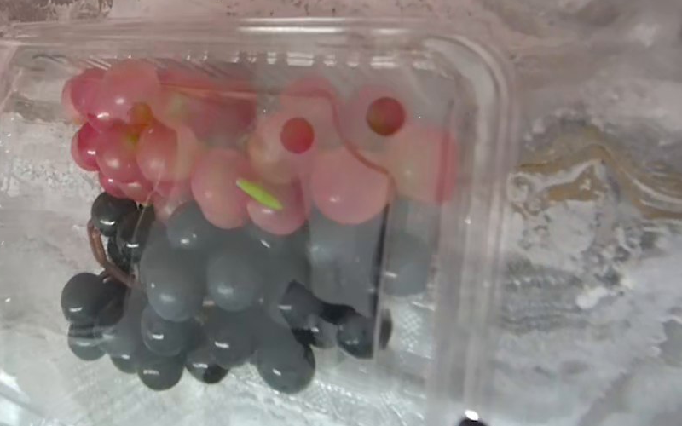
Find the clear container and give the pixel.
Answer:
[488, 175]

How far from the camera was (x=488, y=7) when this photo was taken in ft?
0.652

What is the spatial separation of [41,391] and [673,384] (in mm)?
238

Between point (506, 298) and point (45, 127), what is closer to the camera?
point (506, 298)

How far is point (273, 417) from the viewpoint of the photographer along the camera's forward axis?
0.224m

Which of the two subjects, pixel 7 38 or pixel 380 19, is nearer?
pixel 380 19

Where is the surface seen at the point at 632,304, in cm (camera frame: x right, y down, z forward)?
(7.2, 2.1, 19.0)

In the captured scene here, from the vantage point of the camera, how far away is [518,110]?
19.7 cm

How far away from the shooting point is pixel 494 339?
20.0 centimetres

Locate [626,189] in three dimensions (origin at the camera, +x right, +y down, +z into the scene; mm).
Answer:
(73, -8, 190)

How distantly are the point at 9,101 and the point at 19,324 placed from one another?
0.110m

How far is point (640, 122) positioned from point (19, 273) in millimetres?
257

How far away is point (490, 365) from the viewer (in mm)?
201

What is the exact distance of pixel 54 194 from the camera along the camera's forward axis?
258 millimetres

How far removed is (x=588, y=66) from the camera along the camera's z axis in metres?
0.191

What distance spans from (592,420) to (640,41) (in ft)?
0.320

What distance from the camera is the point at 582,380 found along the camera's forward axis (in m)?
0.194
